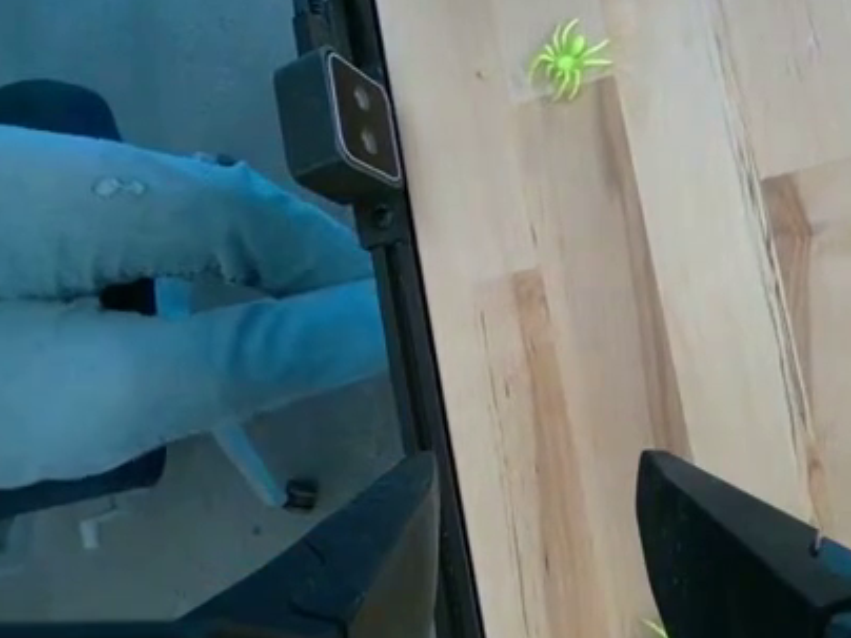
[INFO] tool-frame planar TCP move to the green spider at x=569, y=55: right: 2.5 centimeters and up: 7.4 centimeters
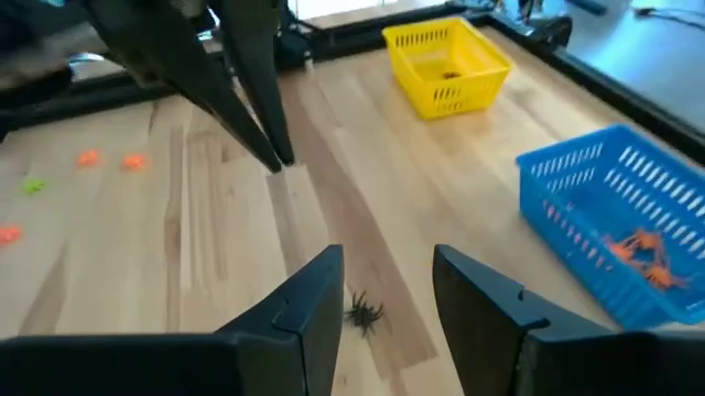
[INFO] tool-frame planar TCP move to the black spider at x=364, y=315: left: 0.7 centimeters and down: 12.2 centimeters
